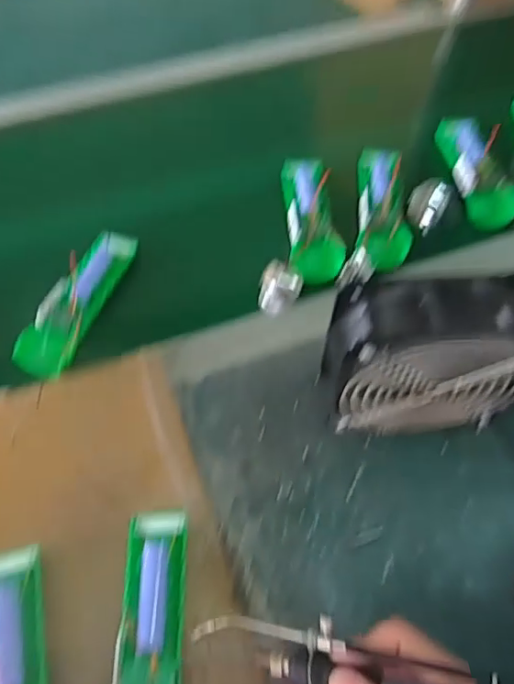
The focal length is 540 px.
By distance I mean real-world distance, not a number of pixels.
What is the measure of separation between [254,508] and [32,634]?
174 millimetres

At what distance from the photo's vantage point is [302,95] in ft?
4.017

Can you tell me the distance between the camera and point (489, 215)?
0.563m

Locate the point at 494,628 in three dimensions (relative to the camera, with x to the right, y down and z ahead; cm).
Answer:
(16.8, 20.3, 38.2)

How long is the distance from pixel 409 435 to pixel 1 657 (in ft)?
1.106

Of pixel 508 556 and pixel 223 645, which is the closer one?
pixel 223 645

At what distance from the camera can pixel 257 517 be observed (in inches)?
16.61

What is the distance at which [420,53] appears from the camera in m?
1.019

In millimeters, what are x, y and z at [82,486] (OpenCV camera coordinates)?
(-140, 116, 430)

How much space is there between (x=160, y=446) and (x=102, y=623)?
0.437 ft

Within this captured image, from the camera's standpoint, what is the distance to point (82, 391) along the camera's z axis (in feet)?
1.550

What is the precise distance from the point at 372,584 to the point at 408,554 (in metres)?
0.037

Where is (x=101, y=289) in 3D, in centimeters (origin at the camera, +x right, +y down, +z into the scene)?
(-15.0, -5.1, 51.9)

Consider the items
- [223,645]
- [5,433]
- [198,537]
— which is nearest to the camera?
[223,645]

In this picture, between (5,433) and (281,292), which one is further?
(281,292)

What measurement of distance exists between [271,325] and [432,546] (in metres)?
0.235

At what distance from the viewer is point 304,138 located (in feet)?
4.140

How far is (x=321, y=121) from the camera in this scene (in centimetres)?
122.1

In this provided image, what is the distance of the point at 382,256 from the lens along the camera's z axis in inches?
21.69

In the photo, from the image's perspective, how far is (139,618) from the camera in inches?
13.91

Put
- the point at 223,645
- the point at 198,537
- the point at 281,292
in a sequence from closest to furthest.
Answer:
the point at 223,645 → the point at 198,537 → the point at 281,292

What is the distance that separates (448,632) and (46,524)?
1.008ft
